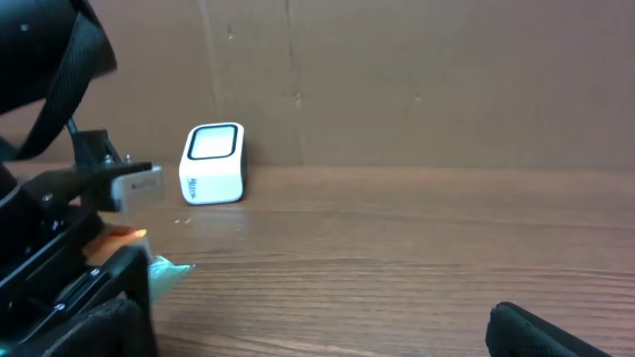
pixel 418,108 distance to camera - 58.0 centimeters.
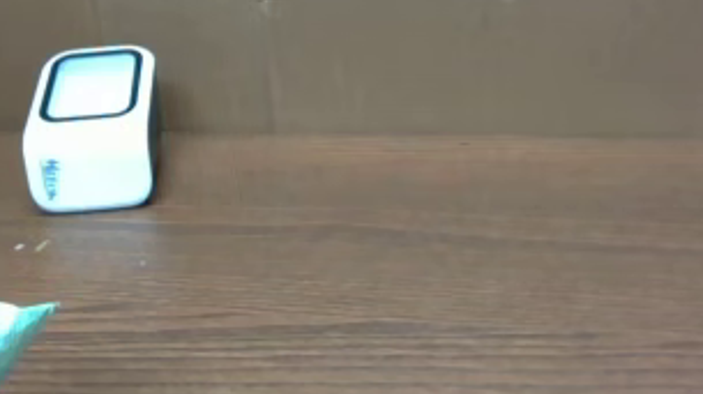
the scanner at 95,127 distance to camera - 52.0 centimeters.
